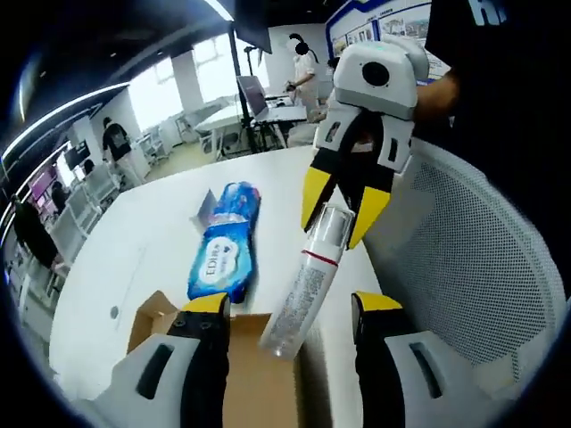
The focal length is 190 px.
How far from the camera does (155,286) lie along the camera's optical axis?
316 mm

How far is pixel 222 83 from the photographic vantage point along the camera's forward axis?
3.671 metres

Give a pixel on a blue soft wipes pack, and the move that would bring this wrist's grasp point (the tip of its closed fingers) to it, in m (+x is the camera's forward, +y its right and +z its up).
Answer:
[223, 245], offset (0.227, -0.134, -0.017)

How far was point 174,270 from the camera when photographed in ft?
1.146

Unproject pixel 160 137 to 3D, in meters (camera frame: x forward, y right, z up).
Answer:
(3.511, -3.237, 1.807)

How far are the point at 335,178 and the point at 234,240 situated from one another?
277mm

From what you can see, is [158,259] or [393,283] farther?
[158,259]

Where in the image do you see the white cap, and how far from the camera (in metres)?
(328, 227), 0.128 metres

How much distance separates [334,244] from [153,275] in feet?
1.450

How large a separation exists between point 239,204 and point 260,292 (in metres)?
0.202

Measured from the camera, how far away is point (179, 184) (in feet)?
2.217

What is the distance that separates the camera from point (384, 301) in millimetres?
89

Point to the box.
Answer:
(259,379)

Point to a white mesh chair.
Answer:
[482,259]

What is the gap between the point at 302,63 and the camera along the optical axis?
171.0 centimetres

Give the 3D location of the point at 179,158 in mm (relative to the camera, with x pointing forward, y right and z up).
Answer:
(3386, -2401, 1137)

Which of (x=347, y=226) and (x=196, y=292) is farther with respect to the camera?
(x=196, y=292)

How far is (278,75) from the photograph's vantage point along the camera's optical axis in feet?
11.582

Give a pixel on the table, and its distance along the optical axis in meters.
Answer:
[152,223], 0.498 meters

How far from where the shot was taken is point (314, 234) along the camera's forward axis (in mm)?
130

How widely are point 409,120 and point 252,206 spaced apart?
1.226 ft
